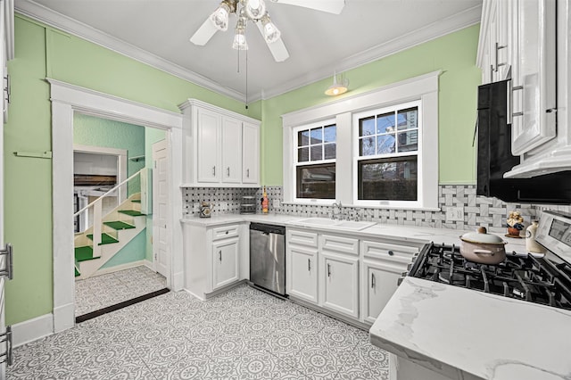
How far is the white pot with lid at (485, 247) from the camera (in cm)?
114.9
